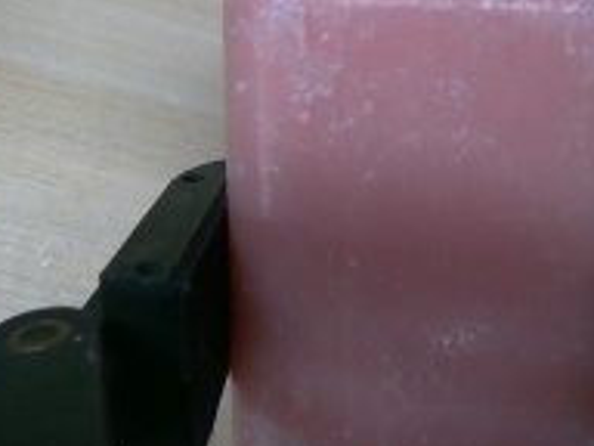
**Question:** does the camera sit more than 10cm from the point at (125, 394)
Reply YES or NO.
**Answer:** NO.

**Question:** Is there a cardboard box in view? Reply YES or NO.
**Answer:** NO.

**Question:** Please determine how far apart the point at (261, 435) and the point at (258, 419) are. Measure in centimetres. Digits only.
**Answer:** 0.2

